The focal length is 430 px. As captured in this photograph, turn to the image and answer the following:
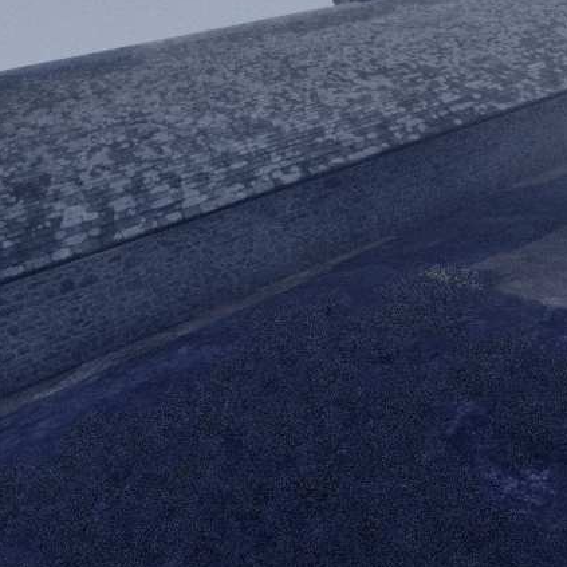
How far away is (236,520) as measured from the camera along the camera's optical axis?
5.65 metres

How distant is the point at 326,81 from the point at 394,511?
14862 millimetres

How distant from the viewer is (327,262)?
46.3 ft

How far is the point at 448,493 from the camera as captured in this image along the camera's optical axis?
4.92 m

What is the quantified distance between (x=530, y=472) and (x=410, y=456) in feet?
4.59

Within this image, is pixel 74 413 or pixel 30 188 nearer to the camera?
pixel 74 413

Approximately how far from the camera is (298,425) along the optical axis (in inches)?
258

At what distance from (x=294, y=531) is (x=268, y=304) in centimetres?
721

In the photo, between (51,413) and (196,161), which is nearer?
(51,413)

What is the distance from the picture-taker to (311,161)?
1342 cm

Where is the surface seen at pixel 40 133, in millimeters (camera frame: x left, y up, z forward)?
(7795, 4861, 13192)

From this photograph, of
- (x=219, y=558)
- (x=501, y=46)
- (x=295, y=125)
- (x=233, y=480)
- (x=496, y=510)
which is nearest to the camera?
(x=496, y=510)

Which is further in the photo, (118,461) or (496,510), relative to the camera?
(118,461)

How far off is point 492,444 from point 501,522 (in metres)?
1.08

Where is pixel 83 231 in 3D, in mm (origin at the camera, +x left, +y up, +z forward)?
(5438, 1470, 11471)

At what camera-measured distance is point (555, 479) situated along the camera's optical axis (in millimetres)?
5160

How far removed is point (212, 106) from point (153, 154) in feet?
9.87

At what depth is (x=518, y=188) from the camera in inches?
630

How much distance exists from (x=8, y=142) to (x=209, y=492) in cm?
1253

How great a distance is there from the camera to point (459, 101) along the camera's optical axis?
613 inches

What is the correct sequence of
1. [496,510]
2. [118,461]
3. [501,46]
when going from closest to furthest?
[496,510] → [118,461] → [501,46]

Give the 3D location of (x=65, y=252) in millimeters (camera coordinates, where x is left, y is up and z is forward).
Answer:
(5718, 855, 11074)

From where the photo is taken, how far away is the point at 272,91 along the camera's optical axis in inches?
595
